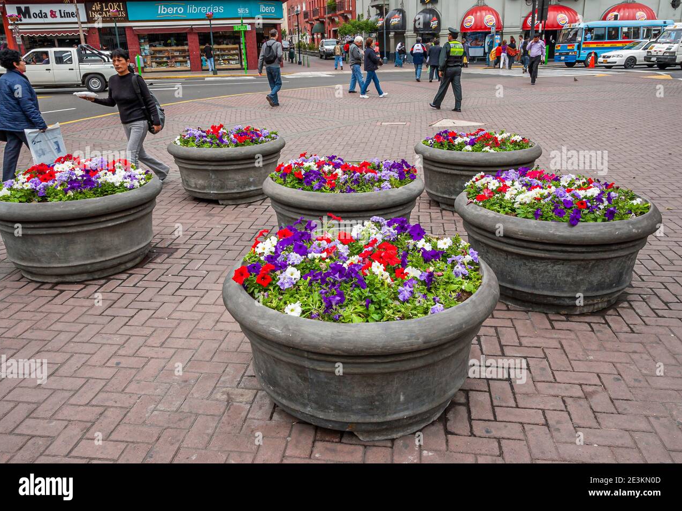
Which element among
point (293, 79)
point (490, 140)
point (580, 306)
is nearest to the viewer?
point (580, 306)

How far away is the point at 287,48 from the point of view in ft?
155

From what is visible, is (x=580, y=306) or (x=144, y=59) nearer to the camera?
(x=580, y=306)

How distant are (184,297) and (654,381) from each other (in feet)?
11.9

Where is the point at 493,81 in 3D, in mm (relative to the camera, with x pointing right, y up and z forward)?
(6380, 7287, 22969)

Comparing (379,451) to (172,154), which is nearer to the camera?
(379,451)

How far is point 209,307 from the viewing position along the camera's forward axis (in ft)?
15.1

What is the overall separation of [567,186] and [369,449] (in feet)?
9.76

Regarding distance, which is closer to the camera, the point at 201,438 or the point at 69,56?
the point at 201,438

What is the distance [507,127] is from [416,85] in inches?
406

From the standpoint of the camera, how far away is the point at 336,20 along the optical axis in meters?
65.7

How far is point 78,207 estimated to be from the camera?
4690mm

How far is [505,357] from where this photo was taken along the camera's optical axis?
382 cm

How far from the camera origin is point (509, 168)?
6388 millimetres

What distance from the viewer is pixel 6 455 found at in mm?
2953

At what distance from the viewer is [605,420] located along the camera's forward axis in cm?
316

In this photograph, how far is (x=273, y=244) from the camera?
357 cm

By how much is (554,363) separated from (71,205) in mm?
4041

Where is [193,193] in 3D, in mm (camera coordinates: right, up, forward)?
(-1959, 823, 7300)

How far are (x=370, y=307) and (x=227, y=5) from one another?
1424 inches

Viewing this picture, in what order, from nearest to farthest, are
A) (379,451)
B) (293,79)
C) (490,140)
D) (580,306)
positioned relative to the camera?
(379,451), (580,306), (490,140), (293,79)

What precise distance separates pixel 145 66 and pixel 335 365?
118 feet

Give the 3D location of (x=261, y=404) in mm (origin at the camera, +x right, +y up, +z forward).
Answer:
(-486, -915, 3366)
